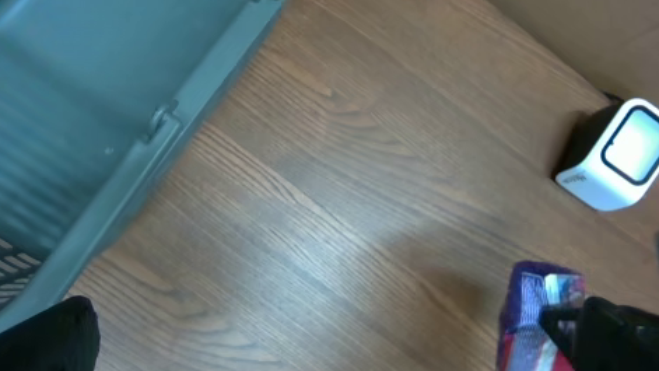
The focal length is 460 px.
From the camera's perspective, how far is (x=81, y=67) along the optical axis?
473 millimetres

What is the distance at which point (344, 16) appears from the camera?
1.866 ft

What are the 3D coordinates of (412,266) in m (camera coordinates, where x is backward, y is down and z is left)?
(-0.542, 0.095, -0.097)

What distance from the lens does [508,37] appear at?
24.55 inches

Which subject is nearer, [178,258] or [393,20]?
[178,258]

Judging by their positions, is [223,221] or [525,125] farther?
[525,125]

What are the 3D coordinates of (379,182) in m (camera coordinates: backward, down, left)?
(-0.547, -0.004, -0.060)

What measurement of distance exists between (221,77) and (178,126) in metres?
0.038

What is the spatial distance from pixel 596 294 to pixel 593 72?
30.6 cm

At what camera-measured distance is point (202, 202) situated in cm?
49.5

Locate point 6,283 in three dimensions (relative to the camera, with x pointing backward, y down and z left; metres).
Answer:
(-0.340, 0.073, 0.242)

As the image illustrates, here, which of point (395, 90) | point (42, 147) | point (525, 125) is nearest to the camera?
point (42, 147)

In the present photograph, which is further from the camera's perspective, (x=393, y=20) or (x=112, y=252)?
(x=393, y=20)

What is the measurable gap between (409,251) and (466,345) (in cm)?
12.9

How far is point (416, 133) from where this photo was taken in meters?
0.568

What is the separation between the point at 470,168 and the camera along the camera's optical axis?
0.579 meters

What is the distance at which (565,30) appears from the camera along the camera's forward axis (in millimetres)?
602

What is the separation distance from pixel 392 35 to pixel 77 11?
36.9 cm

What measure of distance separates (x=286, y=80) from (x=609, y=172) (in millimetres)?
409

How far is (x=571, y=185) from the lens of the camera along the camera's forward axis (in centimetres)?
59.3

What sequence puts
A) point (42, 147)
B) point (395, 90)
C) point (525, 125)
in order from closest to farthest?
point (42, 147), point (395, 90), point (525, 125)

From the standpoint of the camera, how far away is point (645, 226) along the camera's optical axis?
632mm

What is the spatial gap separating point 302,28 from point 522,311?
39.5 cm
